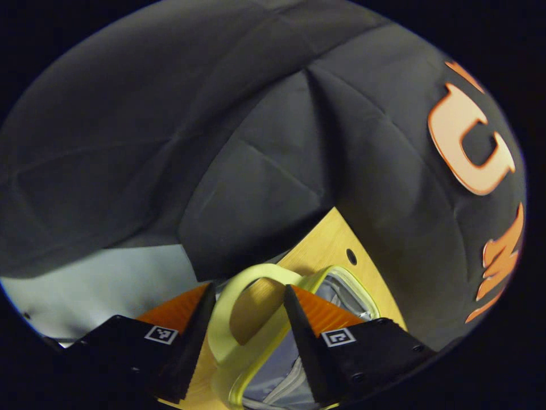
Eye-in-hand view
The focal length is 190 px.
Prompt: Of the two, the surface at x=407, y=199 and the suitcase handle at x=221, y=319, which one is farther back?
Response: surface at x=407, y=199

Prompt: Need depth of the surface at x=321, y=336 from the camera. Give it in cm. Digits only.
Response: 6.5

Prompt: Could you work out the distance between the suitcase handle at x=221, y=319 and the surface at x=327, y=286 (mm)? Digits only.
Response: 236

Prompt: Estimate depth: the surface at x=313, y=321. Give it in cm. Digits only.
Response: 8.7

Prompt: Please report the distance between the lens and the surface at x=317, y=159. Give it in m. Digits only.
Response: 0.588

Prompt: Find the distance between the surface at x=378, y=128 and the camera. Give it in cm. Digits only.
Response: 43.0

